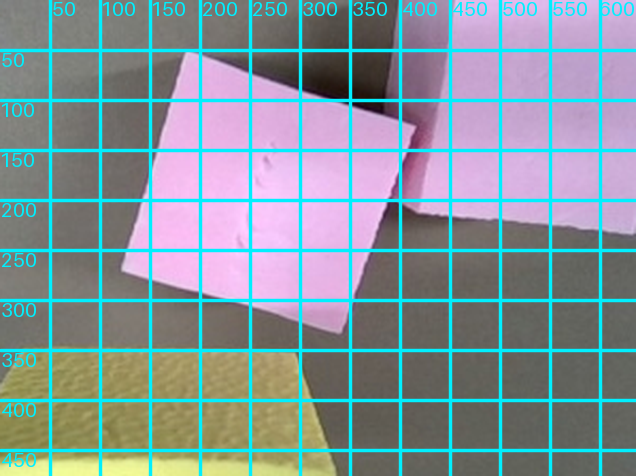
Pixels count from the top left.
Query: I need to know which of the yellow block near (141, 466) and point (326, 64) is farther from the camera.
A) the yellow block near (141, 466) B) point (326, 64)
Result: B
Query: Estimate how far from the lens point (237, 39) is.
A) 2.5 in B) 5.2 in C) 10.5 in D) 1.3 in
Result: C
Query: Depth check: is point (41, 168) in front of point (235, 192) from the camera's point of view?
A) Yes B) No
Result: B
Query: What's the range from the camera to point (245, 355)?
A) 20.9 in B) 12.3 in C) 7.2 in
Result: C
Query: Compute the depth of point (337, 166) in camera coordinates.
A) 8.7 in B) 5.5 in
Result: A
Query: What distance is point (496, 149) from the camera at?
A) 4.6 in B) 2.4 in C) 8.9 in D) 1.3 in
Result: C
